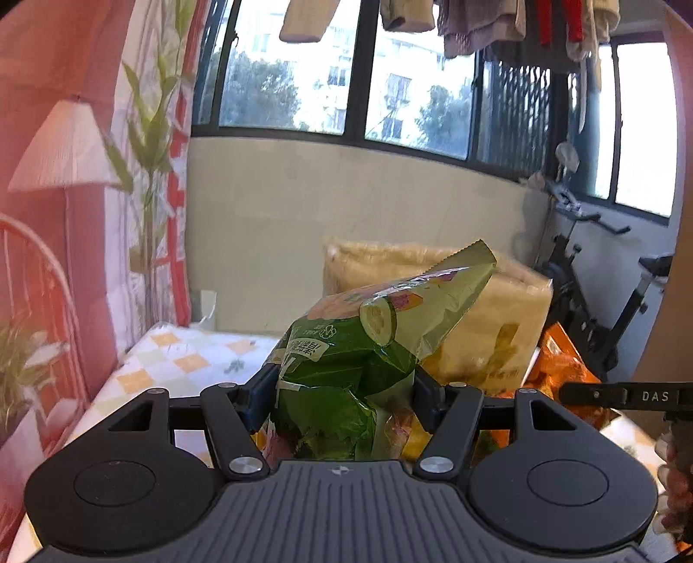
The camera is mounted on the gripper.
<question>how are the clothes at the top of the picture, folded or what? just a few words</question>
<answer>hanging up</answer>
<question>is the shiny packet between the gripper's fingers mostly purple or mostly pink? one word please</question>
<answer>green</answer>
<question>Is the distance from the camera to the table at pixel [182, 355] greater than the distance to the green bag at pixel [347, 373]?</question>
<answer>yes</answer>
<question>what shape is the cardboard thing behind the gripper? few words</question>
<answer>boxy and rectangular</answer>
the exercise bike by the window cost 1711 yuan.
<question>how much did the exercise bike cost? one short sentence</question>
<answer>it cost 1711 yuan.</answer>
